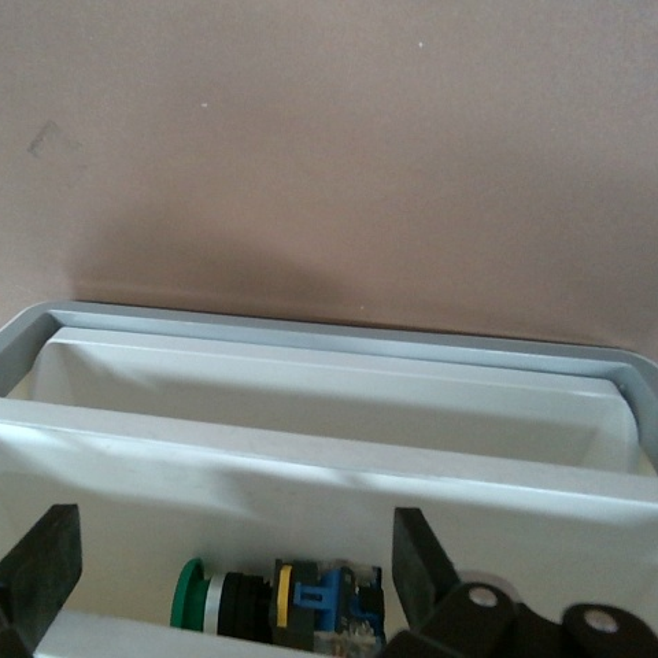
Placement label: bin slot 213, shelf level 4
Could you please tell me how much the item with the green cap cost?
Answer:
Can't tell from the photo.
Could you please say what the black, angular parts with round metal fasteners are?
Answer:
The gripper's fingers.
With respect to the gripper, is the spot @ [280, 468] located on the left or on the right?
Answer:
right
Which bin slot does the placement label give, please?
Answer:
The label gives bin slot 213.
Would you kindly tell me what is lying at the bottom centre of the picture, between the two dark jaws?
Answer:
It looks like an electrical push button with a green head and a black and blue body.
